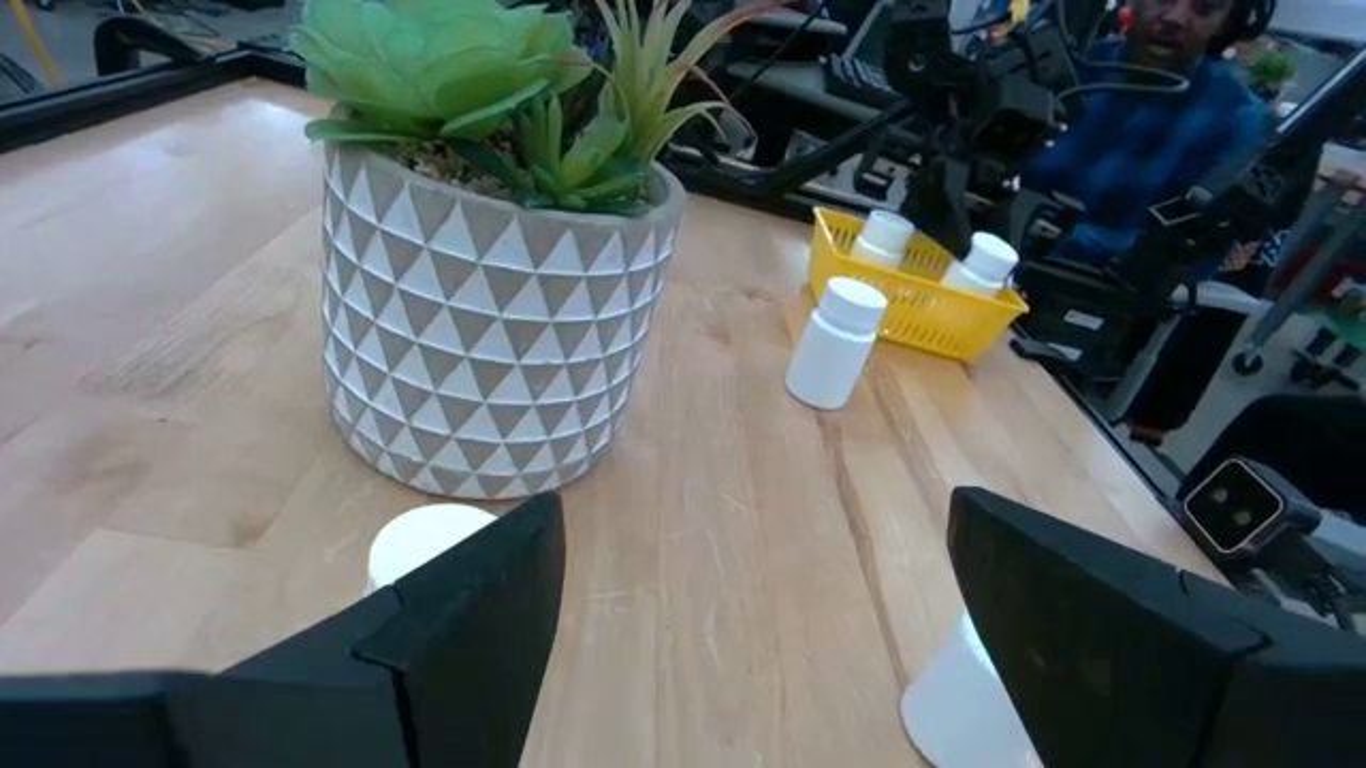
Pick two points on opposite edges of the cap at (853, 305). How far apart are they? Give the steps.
Actual size ≈ 3.3 cm
Edges: (825, 294), (880, 317)
Size in pixels = √((880 - 825)² + (317 - 294)²) = 60 px
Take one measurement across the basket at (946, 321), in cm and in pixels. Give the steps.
Actual size ≈ 15.3 cm
Edges: (813, 236), (996, 338)
Size in pixels = √((996 - 813)² + (338 - 236)²) = 210 px
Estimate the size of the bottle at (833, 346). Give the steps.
Actual size ≈ 7.6 cm
Edges: (807, 404), (863, 284)
Size in pixels = √((863 - 807)² + (404 - 284)²) = 132 px
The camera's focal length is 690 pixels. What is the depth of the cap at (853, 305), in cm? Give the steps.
Depth = focal length × actual size / size in pixels = 690 × 3.3 / 60 = 38.0 cm
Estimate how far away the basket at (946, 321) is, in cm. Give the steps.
Depth = focal length × actual size / size in pixels = 690 × 15.3 / 210 = 50.3 cm
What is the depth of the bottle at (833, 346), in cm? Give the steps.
Depth = focal length × actual size / size in pixels = 690 × 7.6 / 132 = 39.7 cm
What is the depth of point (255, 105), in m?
0.57
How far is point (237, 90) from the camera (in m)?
0.59
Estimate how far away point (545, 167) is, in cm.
23.3
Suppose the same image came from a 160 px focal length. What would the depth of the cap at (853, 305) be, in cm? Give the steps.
Depth = focal length × actual size / size in pixels = 160 × 3.3 / 60 = 8.8 cm
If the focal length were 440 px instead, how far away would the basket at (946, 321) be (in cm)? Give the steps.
Depth = focal length × actual size / size in pixels = 440 × 15.3 / 210 = 32.1 cm
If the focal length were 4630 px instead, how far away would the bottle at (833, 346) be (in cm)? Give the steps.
Depth = focal length × actual size / size in pixels = 4630 × 7.6 / 132 = 266.6 cm
